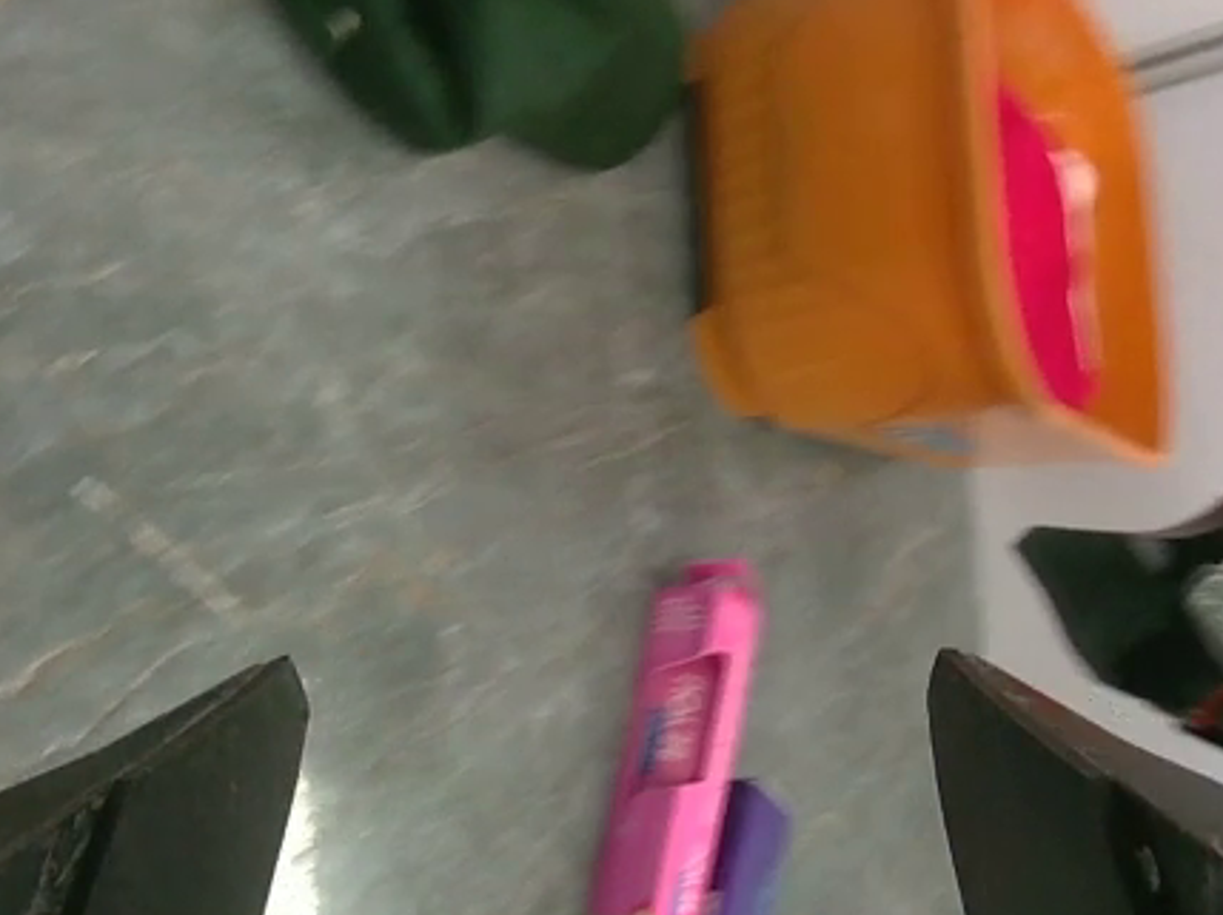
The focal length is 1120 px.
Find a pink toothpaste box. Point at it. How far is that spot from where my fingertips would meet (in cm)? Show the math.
Where the fingertips would meet: at (613, 685), depth ≈ 14.9 cm
Pink toothpaste box: at (702, 642), depth ≈ 51.5 cm
Ahead = object depth - fingertip depth = 51.5 - 14.9 = 36.6 cm
Right of the fingertips ≈ 3.7 cm
Down from the fingertips ≈ 2.6 cm
Distance = √(ahead² + right² + down²) = √(36.6² + 3.7² + 2.6²) = 36.9 cm
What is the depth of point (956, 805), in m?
0.14
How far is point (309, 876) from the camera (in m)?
0.37
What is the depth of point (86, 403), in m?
0.32
